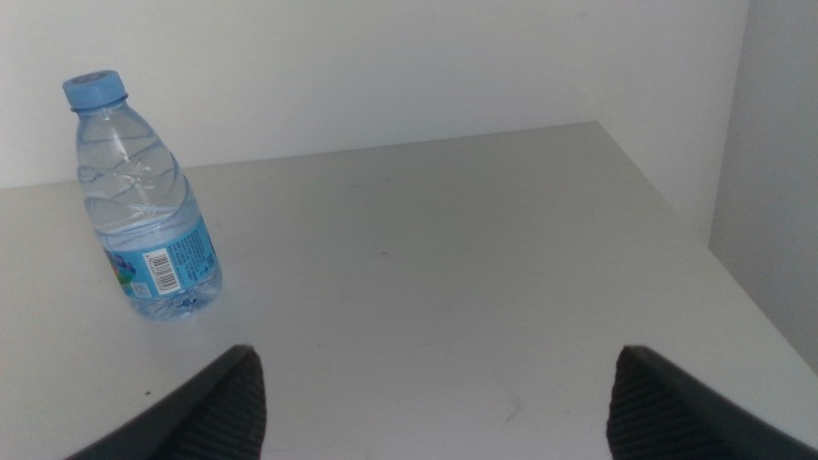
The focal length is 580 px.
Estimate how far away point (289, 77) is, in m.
0.584
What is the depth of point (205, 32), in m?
0.558
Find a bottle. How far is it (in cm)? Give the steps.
Position in the image: (141, 198)
Edges: (85, 75), (188, 314)
Apparent span = sqrt((188 - 85)**2 + (314 - 75)**2) = 260 px
Actual span ~ 16.4 cm
Distance = focal length * actual span / apparent span = 580 * 16.4 / 260 = 36.6 cm
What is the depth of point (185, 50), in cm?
56.7
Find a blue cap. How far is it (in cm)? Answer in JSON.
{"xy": [95, 90], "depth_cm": 33.2}
